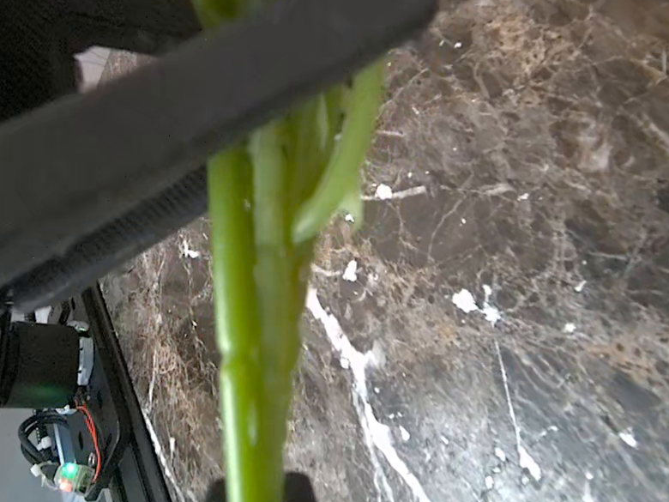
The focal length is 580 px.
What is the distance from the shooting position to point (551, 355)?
21.6 centimetres

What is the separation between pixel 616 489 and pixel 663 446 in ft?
0.063

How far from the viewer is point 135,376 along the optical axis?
427 millimetres

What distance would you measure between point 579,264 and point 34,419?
45.8cm

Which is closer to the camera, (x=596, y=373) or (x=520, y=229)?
(x=596, y=373)

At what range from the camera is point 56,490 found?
492mm

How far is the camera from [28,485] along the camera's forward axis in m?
0.539

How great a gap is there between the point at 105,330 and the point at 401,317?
1.007 ft

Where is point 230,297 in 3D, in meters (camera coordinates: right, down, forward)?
(-0.014, 0.005, 0.075)

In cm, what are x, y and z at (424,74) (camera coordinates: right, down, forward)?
(4.0, -7.8, 27.1)

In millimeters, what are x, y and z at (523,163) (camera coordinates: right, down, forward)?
(71, -33, 231)

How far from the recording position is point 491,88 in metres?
0.244

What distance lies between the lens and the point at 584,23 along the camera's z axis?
22.0cm

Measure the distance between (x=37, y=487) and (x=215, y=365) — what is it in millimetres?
293

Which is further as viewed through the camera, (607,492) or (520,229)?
(520,229)

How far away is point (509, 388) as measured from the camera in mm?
225

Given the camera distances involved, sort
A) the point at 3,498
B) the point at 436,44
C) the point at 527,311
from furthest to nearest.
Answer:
the point at 3,498, the point at 436,44, the point at 527,311

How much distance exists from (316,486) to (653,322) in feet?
0.527

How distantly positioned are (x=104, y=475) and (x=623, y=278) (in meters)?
0.368

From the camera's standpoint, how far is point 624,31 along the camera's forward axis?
211 millimetres

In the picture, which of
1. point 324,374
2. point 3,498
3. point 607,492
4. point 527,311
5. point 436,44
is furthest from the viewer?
point 3,498

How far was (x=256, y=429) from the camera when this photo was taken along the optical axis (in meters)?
0.075
